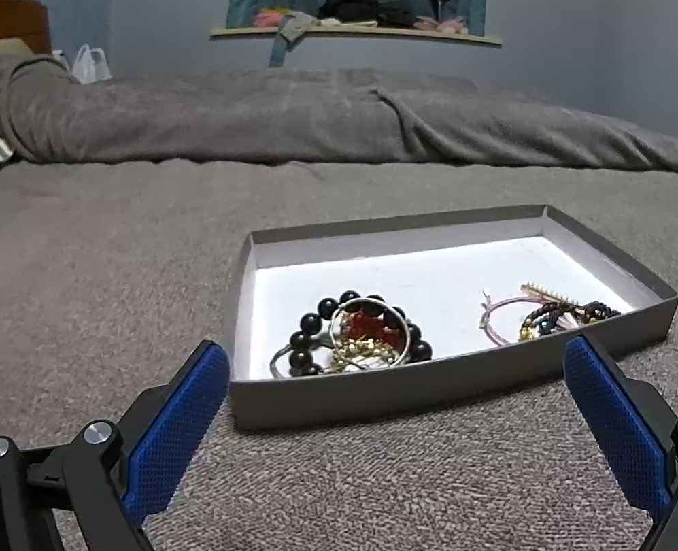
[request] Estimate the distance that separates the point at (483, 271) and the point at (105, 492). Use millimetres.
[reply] 331 millimetres
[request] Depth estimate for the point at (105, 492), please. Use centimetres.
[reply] 5.8 centimetres
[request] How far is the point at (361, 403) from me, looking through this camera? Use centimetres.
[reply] 20.5 centimetres
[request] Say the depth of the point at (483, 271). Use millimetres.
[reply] 343 millimetres
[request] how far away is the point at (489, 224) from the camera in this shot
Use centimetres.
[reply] 38.3 centimetres
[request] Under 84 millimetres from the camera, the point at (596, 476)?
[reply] no
